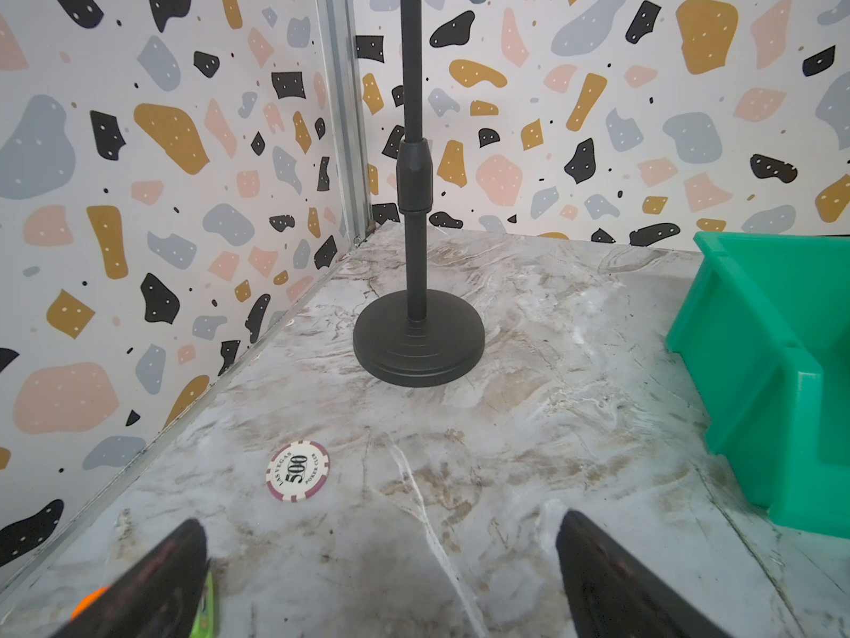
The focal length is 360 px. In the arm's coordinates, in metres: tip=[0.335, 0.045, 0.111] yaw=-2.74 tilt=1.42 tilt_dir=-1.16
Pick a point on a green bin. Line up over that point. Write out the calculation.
Green bin: at (782, 335)
Going straight down, the gripper lands: below the image
Offset right in the image ≈ 0.207 m
Offset up in the image ≈ 0.100 m
Image right, in the arm's axes = (cos(yaw), sin(yaw)) = (cos(-2.74), sin(-2.74)) = (-0.920, -0.391)
Image up, in the arm's axes = (-sin(yaw), cos(yaw)) = (0.391, -0.920)
Move = offset right × image right + offset up × image up = 0.207 × (-0.920, -0.391) + 0.100 × (0.391, -0.920) = (-0.151, -0.173) m
Goal = tip + move = (0.335, 0.045) + (-0.151, -0.173) = (0.184, -0.128) m
Length of the move = √((-0.151)² + (-0.173)²) = 0.230 m
Lined up before moving (within 0.02 m)? 0.230 ≥ 0.02, so no
